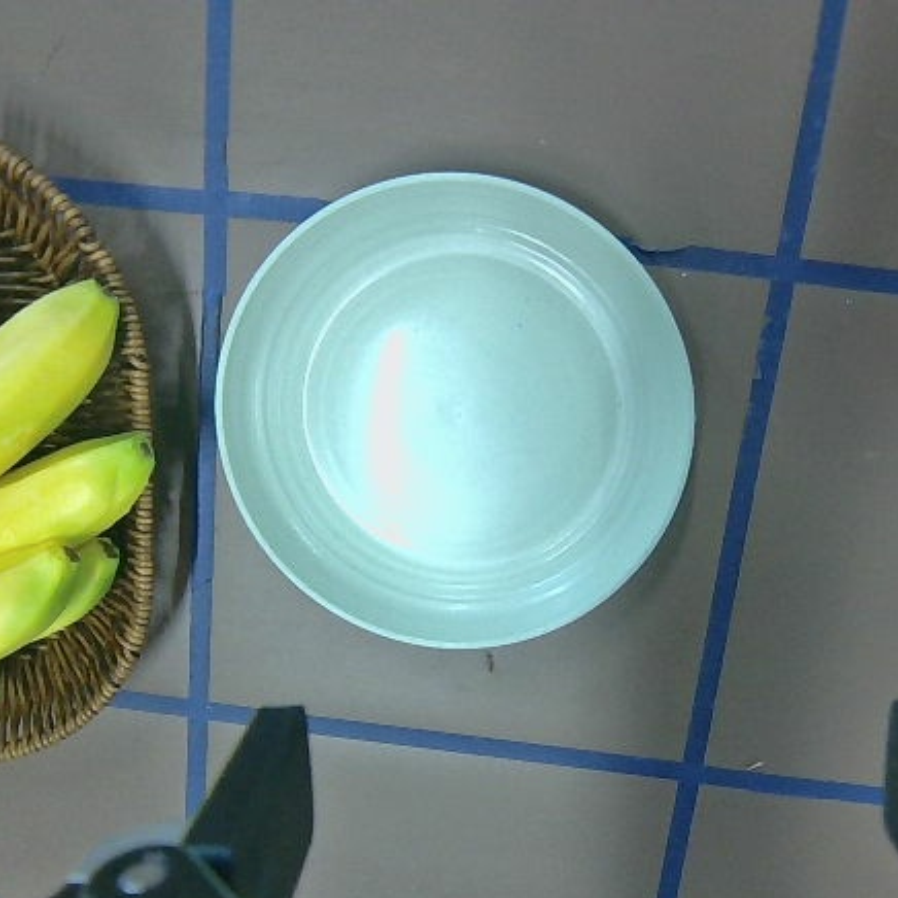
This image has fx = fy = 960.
How far does the hand have to reach forward to get level with the plate located at (454, 402), in centimeters? Just the number.
Answer: 26.4
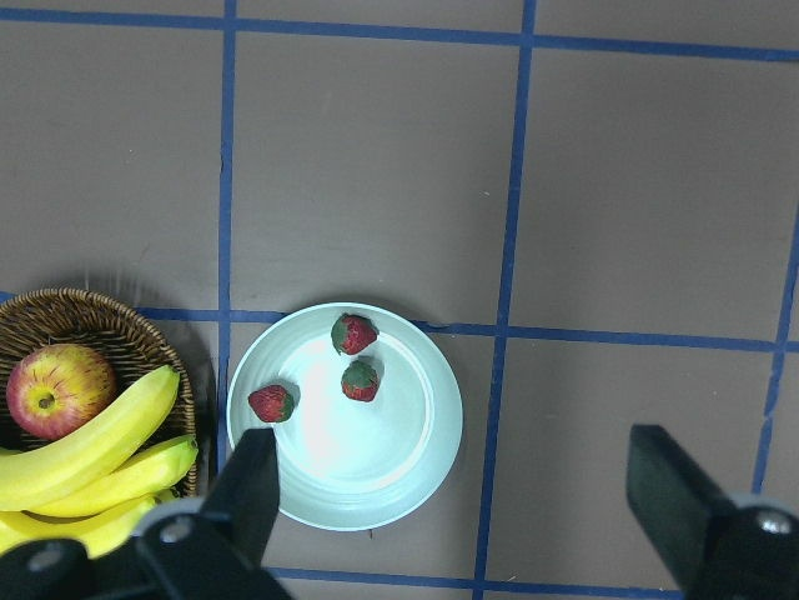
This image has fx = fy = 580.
How far does the hand have to reach forward to get level with the plate located at (358, 463), in centimeters? Just the number.
Answer: 32.3
